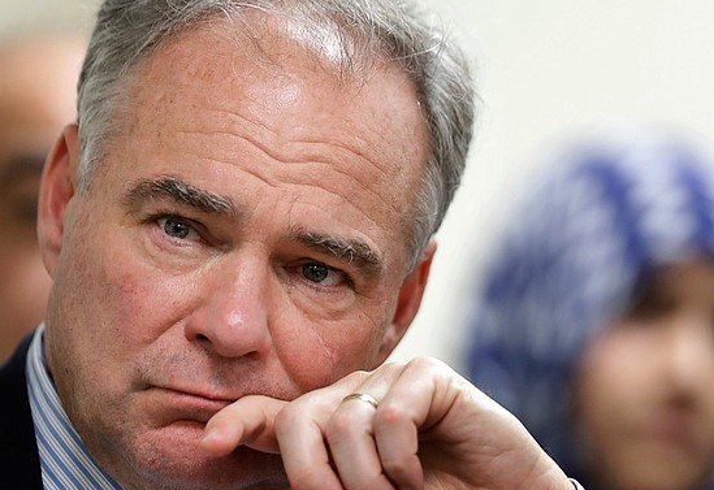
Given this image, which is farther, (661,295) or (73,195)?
(661,295)

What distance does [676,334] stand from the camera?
414cm

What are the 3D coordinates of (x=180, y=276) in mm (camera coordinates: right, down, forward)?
(-277, 49, 2206)

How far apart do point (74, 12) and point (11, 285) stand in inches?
88.2

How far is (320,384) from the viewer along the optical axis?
7.55ft

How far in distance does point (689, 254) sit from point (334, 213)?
7.06ft

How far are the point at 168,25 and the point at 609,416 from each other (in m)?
2.20

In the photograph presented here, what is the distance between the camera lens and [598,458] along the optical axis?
411cm

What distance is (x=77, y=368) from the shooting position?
228 cm

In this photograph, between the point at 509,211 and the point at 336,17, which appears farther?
the point at 509,211

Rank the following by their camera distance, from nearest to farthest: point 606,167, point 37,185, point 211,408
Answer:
point 211,408
point 37,185
point 606,167

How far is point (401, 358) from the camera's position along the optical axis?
582 cm

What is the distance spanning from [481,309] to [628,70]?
6.11ft

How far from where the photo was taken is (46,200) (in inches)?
102

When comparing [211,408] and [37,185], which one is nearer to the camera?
[211,408]

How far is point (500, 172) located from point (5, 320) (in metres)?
2.66

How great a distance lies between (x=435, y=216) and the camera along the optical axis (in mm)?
2587

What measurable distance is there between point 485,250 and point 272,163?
249cm

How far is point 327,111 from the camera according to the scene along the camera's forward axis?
234 cm

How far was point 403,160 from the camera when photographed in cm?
245

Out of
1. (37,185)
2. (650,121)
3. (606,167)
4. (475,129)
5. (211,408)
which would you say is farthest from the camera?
(650,121)

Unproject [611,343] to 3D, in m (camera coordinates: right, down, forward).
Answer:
(0.75, 0.29, 4.17)

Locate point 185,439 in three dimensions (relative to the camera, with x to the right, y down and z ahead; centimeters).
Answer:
(-26, 30, 217)
